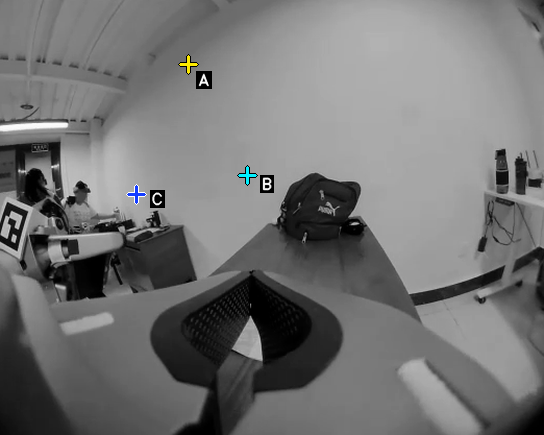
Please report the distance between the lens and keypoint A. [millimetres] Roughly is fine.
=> 913
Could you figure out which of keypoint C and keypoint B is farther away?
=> keypoint C
